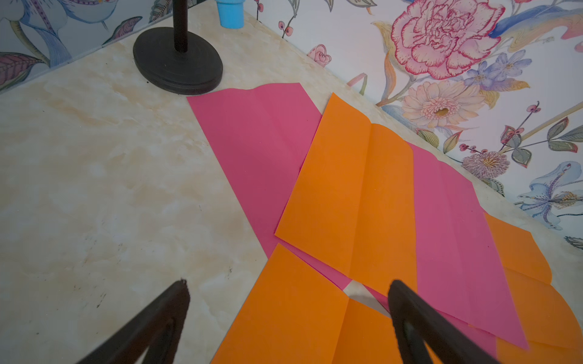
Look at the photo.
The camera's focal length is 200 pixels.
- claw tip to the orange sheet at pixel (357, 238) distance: 21 centimetres.
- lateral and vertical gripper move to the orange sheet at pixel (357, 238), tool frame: Right 9 centimetres, down 11 centimetres.
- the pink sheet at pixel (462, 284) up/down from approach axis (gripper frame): Down 19 centimetres.
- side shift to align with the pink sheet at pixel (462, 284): Right 27 centimetres.
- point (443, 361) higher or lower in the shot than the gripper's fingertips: Lower.
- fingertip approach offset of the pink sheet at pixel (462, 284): 15 centimetres.
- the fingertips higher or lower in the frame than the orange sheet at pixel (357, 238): Lower.
